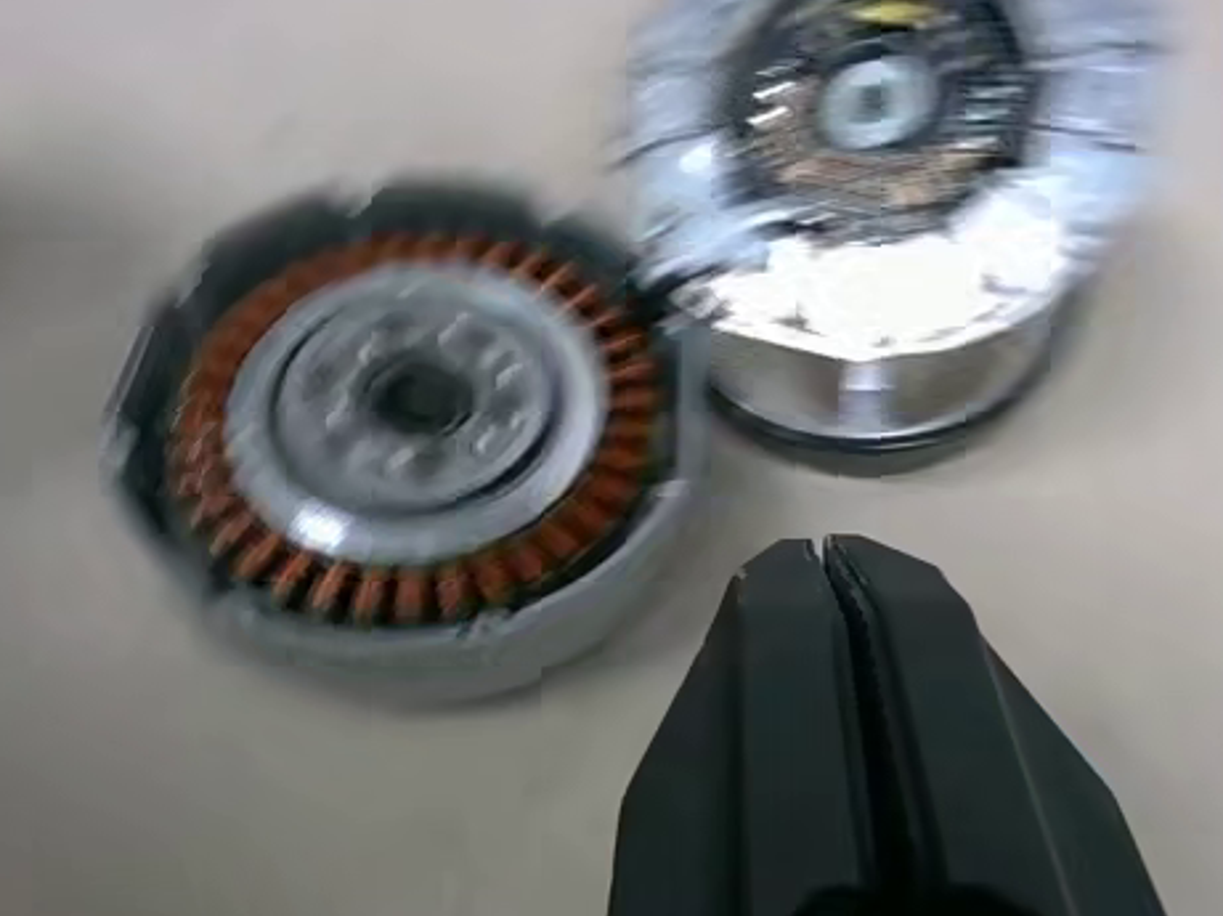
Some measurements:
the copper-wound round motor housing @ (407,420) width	9.1 cm.
